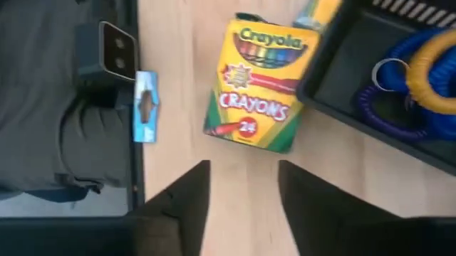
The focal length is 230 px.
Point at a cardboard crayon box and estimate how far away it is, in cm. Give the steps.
Position in the image: (255, 107)
Edges: (246, 143), (275, 25)
Apparent span = sqrt((275 - 246)**2 + (143 - 25)**2) = 122 px
Real span ~ 9.6 cm
Depth = focal length * real span / apparent span = 230 * 9.6 / 122 = 18.1 cm
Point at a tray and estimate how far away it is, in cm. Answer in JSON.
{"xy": [372, 23], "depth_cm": 18.6}
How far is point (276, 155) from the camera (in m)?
0.204
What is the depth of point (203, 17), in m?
0.221
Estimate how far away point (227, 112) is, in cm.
18.6
